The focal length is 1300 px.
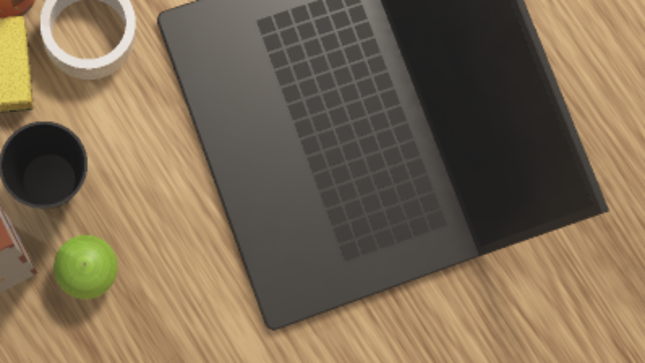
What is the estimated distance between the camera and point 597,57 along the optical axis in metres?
1.40

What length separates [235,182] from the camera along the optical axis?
1305mm

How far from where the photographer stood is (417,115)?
4.409 feet

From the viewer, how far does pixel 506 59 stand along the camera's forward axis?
119.9 centimetres

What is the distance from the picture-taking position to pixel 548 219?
1214 millimetres

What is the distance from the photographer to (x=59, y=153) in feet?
4.20

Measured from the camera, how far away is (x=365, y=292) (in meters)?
1.31

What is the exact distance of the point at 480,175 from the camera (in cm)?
128.8
